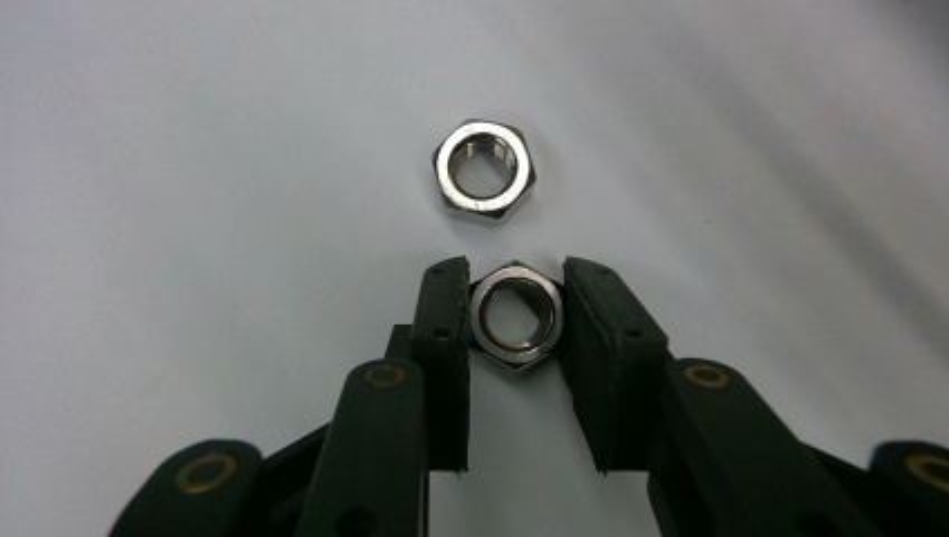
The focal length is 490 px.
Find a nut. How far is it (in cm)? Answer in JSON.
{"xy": [482, 137], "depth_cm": 11.0}
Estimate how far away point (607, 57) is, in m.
0.119
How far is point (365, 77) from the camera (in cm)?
12.1
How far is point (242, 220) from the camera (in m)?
0.119
